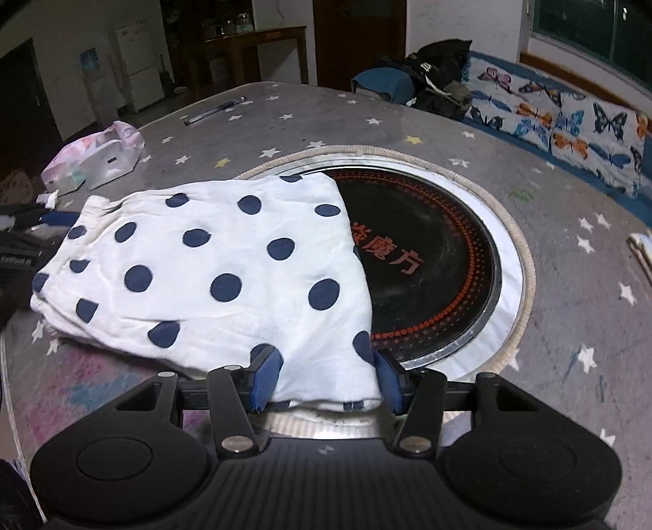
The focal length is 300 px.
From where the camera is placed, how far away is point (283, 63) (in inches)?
88.21

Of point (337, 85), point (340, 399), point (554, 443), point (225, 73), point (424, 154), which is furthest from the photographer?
point (225, 73)

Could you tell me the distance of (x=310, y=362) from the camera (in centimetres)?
13.6

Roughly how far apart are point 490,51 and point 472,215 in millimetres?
1855

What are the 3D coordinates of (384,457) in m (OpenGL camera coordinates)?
(0.012, -0.035, -0.053)

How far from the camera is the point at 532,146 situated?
3.658 feet

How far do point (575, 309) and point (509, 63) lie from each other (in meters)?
1.783

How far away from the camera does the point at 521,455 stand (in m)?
0.045

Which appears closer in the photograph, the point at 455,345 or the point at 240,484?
the point at 240,484

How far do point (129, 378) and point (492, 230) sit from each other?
315 mm

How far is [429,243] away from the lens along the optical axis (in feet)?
0.789

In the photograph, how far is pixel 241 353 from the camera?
0.455 feet

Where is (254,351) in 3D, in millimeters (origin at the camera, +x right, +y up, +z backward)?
(-33, -33, -139)

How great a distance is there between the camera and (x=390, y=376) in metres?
0.103

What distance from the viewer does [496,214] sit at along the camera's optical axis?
0.857ft

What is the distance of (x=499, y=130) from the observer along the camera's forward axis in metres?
1.191

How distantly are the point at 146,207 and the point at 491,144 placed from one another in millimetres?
451

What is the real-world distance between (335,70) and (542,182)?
7.720 feet

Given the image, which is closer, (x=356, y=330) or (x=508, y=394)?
(x=508, y=394)

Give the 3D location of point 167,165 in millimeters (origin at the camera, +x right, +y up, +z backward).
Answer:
(-221, 165, -361)

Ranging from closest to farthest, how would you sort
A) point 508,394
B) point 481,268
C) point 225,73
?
point 508,394 → point 481,268 → point 225,73

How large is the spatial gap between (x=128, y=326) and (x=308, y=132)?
1.156 ft

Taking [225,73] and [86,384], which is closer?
[86,384]
